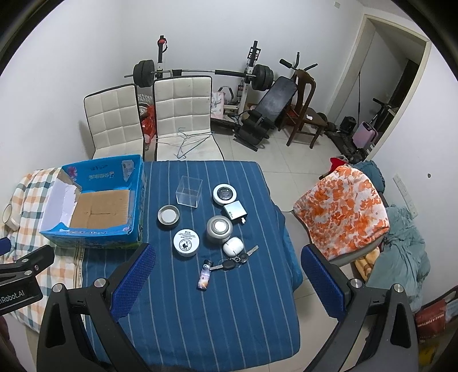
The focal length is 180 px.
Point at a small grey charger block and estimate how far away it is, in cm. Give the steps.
Location: (235, 212)
Edge pixels: (230, 203), (243, 223)
Apparent size = √((243 − 230)² + (223 − 203)²) = 24 px
Physical size ≈ 7.2 cm
Distance from the camera = focal length × physical size / apparent size = 180 × 7.2 / 24 = 54.0 cm
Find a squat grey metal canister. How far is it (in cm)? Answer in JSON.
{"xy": [219, 228], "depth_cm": 46.1}
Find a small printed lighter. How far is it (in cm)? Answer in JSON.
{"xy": [204, 277], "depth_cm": 41.1}
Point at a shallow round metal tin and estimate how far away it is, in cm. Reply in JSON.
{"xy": [168, 216], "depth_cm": 48.5}
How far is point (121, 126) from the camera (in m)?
1.012
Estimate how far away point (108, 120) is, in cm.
93.9
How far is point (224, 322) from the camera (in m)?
0.359
